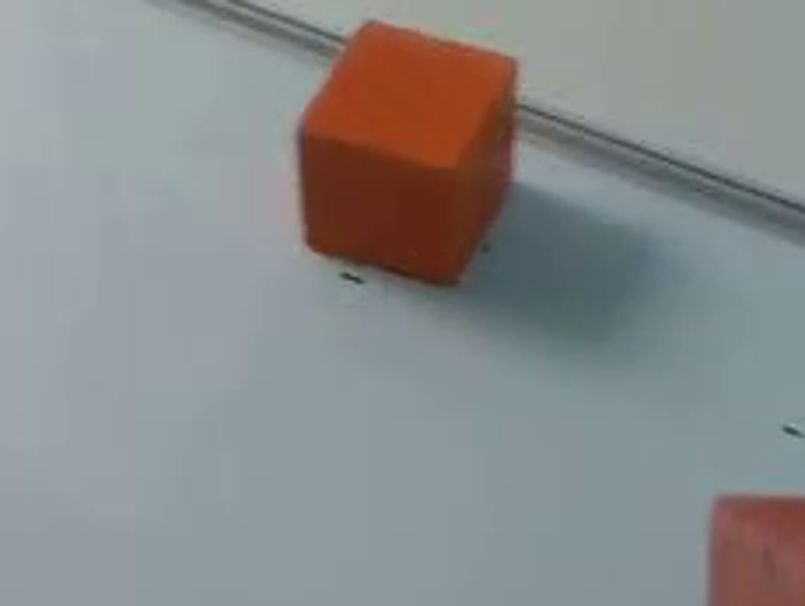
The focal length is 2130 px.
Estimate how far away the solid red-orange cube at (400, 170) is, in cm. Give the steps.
Real size ≈ 6.6 cm
Endpoints: (377, 264), (433, 40)
Size in pixels = sqrt((433 - 377)^2 + (264 - 40)^2) = 231 px
Distance from the camera = focal length * real size / size in pixels = 2130 * 6.6 / 231 = 60.9 cm
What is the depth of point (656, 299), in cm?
61.9
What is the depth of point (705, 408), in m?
0.595
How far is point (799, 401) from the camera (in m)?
0.596
